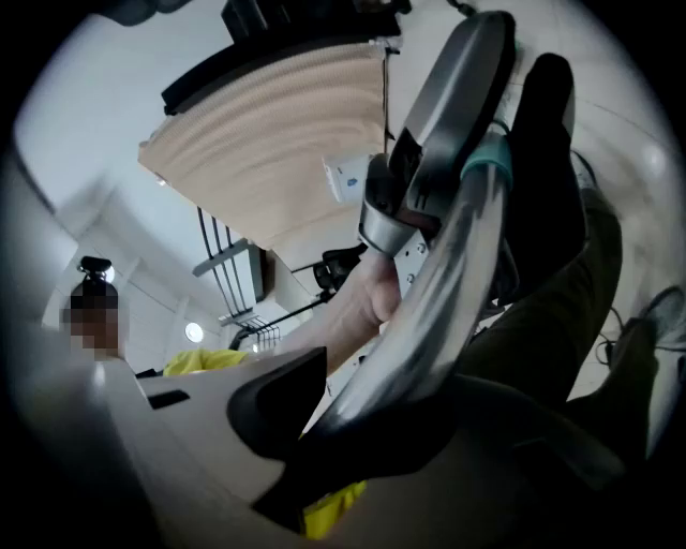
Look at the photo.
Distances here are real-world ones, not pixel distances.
(1) what is distance between point 329,150 and point 330,178
A rough figure will do.
Solution: 38 cm.
(2) Tell me the distance from the viewpoint to point 239,198. A rough figure will do.
Solution: 115 cm.
(3) Does the camera see point 330,178 from a shorter distance than point 221,212?
Solution: Yes.
(4) Tell me how far into the scene point 357,135 sits, measured from the camera. A rough figure will do.
Solution: 98 cm.
